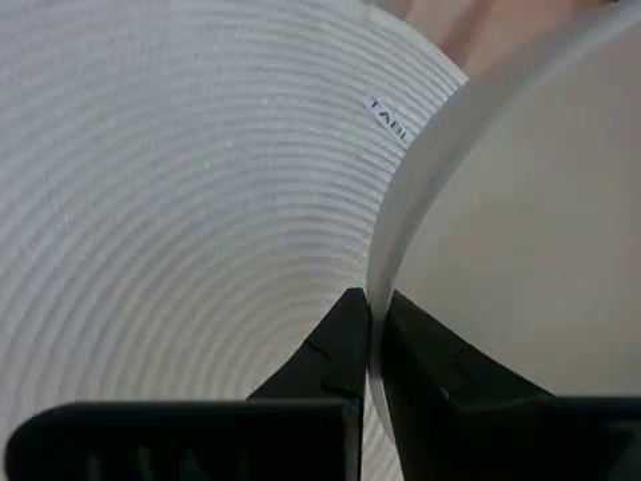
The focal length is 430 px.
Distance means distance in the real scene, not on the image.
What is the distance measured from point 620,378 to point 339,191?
129 millimetres

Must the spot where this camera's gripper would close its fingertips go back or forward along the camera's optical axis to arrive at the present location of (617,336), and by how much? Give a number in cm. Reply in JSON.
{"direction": "forward", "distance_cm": 2.3}

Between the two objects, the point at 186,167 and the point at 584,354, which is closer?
the point at 584,354

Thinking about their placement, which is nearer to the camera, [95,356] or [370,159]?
[95,356]

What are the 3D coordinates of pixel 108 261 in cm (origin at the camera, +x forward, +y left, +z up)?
(15.5, 7.3, -0.7)

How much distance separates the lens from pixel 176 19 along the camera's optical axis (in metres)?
0.172

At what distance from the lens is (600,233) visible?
4.80 inches

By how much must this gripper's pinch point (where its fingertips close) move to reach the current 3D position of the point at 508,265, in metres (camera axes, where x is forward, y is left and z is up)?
(0.012, -0.037, 0.012)

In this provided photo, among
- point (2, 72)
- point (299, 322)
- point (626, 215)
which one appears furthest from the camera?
point (299, 322)

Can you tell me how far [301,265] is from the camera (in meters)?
0.190

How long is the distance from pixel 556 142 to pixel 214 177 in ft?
0.399

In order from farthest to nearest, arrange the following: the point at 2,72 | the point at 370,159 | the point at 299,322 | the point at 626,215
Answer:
the point at 370,159
the point at 299,322
the point at 2,72
the point at 626,215

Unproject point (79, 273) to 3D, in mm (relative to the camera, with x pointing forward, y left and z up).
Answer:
(150, 81, -11)

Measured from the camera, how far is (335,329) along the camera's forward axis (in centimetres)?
8.1

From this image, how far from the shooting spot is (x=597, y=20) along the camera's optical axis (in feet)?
0.261

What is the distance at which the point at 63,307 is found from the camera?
147 mm

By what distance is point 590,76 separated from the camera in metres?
0.100

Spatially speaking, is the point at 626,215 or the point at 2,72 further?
the point at 2,72

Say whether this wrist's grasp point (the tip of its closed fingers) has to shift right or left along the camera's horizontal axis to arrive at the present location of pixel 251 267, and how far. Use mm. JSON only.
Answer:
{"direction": "left", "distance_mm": 44}

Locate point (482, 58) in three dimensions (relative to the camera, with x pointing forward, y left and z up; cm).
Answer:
(26.0, -9.9, 11.1)

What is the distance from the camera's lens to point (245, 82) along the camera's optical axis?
0.184m

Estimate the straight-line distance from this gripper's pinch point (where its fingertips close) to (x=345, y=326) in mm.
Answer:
29

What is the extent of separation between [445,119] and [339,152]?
10.7cm

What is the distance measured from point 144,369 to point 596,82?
163 mm

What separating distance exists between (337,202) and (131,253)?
89 mm

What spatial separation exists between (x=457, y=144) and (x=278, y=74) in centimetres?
12.8

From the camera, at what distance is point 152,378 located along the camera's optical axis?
15.8cm
